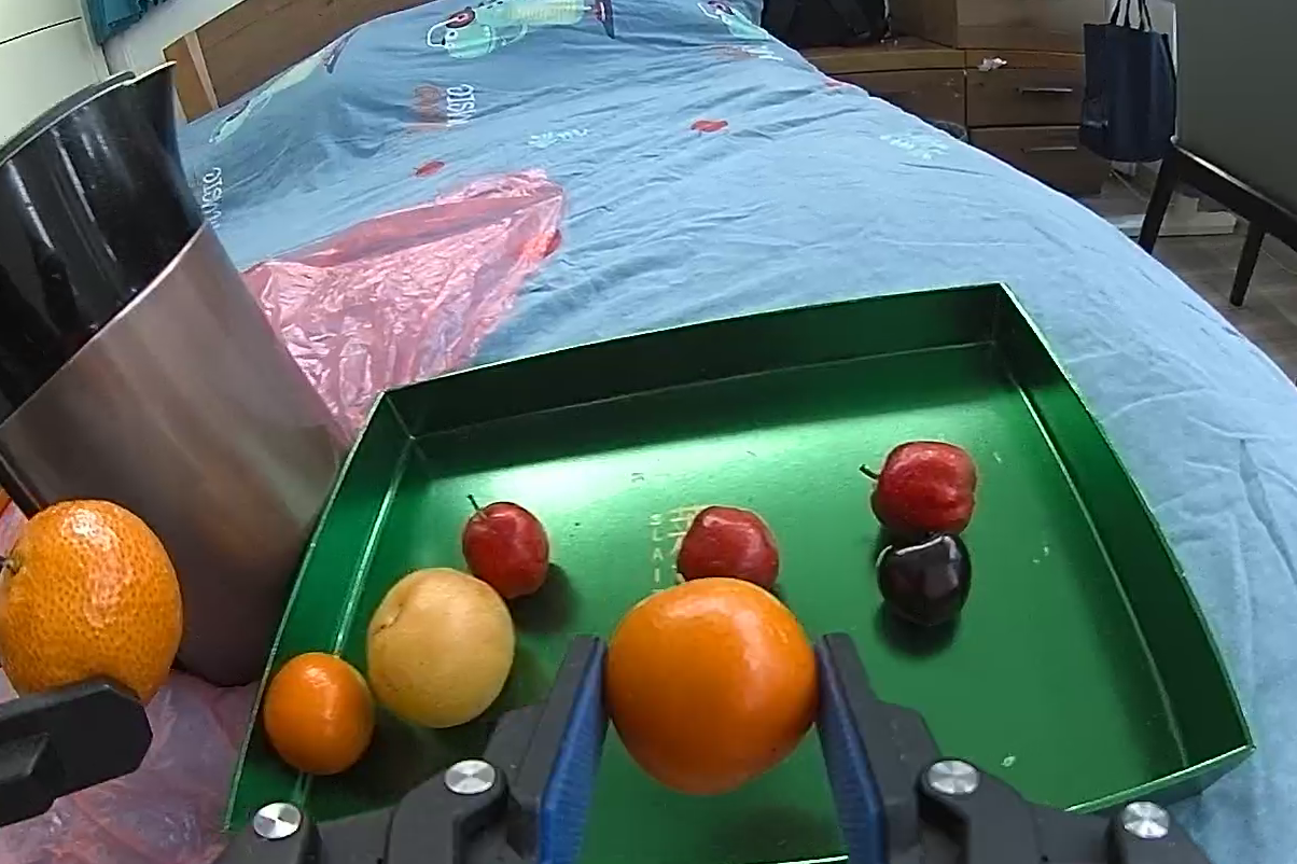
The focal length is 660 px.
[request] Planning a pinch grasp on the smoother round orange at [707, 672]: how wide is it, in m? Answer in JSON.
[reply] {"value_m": 0.04}
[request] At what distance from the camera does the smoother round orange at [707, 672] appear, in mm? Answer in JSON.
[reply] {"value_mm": 103}
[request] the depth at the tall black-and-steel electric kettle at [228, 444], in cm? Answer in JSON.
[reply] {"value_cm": 20}
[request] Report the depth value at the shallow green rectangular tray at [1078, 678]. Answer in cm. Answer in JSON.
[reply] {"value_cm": 17}
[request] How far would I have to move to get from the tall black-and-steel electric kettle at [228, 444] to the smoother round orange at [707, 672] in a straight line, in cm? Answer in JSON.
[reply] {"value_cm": 20}
